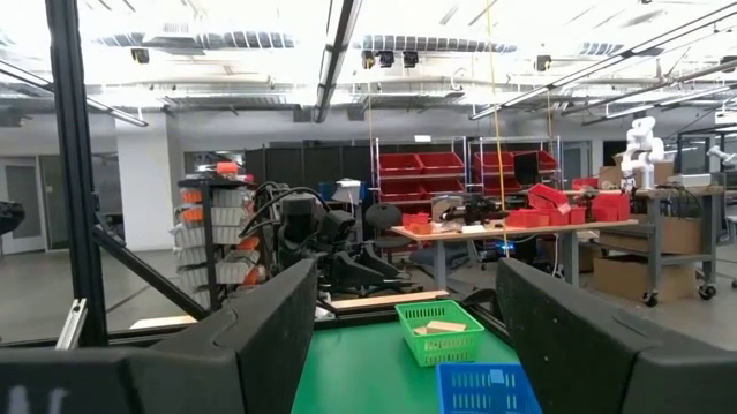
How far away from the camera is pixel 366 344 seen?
2.178 ft

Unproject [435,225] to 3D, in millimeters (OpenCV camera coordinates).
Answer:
(499, 138, 2784)

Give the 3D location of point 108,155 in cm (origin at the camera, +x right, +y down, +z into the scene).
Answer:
(-334.7, -66.9, 476.0)

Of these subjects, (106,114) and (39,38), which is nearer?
(39,38)

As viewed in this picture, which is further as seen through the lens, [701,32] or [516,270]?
[701,32]

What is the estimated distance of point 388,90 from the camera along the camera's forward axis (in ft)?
15.779

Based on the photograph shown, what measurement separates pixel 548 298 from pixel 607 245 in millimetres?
4073

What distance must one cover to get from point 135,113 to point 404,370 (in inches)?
213.81

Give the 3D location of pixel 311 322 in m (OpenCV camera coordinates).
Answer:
(-0.015, 0.030, 0.097)

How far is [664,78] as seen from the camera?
14.992 feet

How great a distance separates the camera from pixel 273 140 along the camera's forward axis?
4.969m

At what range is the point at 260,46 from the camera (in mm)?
3534

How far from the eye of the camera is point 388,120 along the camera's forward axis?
5.024 metres

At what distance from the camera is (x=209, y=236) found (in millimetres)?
2478

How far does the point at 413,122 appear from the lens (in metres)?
5.041

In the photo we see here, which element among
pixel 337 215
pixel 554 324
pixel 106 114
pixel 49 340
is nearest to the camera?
pixel 554 324

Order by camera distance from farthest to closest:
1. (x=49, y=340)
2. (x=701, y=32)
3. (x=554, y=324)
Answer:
(x=701, y=32), (x=49, y=340), (x=554, y=324)

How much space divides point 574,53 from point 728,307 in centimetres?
281.4

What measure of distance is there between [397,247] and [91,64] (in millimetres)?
3746

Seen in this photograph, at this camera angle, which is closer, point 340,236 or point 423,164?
point 340,236

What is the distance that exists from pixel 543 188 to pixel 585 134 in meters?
2.853

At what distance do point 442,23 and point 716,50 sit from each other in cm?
331.6

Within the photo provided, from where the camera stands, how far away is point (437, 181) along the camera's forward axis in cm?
443.9
